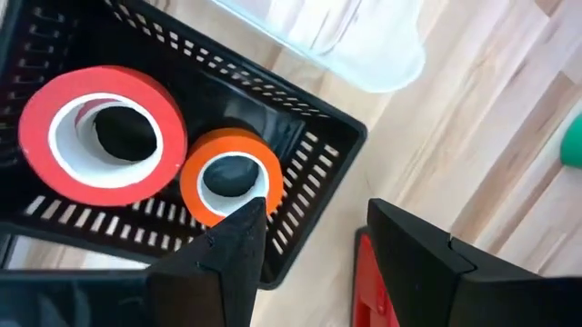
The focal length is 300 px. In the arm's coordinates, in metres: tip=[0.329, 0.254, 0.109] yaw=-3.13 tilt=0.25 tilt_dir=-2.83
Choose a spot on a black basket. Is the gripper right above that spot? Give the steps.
Black basket: at (313, 155)
Where the gripper would land: (281, 165)
Gap right in the picture ~ 0.021 m
Gap up in the picture ~ 0.005 m
Picture right, in the arm's axes = (cos(yaw), sin(yaw)) = (cos(-3.13), sin(-3.13)) = (-1.000, -0.012)
Picture up, in the arm's axes = (-sin(yaw), cos(yaw)) = (0.012, -1.000)
Move = gap right * picture right + gap up * picture up = 0.021 * (-1.000, -0.012) + 0.005 * (0.012, -1.000) = (-0.021, -0.005) m
Target = tip + move = (0.329, 0.254) + (-0.021, -0.005) = (0.308, 0.249) m
Length of the move = sqrt((-0.021)**2 + (-0.005)**2) = 0.022 m
Lined up (within 0.02 m)? 0.022 >= 0.02, so no
